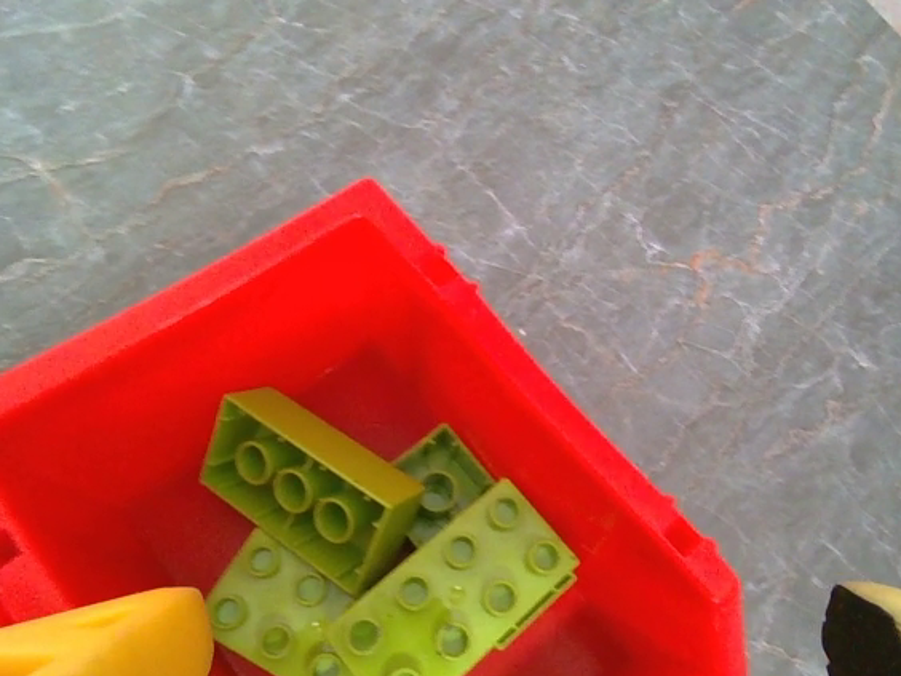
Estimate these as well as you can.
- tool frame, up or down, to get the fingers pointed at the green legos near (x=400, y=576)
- down
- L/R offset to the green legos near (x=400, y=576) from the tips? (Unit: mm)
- left: 29 mm
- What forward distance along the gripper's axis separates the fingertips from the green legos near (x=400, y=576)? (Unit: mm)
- 56 mm
